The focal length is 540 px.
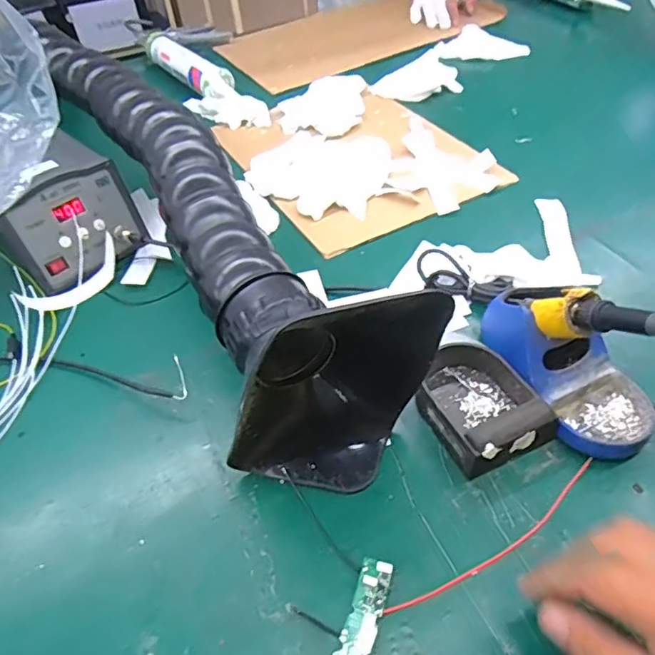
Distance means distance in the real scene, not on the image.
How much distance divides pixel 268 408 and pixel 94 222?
319 millimetres

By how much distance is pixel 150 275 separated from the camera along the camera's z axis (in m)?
0.58

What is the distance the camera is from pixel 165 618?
1.129 ft

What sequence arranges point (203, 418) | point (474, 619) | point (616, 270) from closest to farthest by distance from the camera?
point (474, 619)
point (203, 418)
point (616, 270)

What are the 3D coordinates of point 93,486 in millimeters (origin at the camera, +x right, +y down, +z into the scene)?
(-179, 122, 413)

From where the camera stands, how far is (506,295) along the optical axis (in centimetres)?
45.0

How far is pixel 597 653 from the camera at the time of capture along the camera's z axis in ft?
0.86

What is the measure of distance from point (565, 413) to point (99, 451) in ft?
1.21

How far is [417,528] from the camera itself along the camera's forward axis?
0.37 m

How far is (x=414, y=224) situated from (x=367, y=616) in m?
0.41

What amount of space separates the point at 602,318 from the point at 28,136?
1.837 ft

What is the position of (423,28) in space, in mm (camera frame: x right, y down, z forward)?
(174, -542, 982)

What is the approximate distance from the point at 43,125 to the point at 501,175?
0.51 m

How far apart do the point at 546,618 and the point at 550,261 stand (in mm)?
357

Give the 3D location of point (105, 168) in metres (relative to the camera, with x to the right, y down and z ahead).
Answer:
(-0.234, -0.167, 0.569)

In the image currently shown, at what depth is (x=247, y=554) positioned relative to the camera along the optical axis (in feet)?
1.21

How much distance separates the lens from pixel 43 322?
1.728 ft

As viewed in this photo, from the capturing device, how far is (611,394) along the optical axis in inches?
16.94

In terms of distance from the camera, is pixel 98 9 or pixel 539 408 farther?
pixel 98 9

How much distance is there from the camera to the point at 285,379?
410mm

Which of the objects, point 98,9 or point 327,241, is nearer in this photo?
point 327,241

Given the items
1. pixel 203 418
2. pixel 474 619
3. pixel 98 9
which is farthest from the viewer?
pixel 98 9

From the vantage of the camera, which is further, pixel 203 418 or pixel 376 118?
pixel 376 118
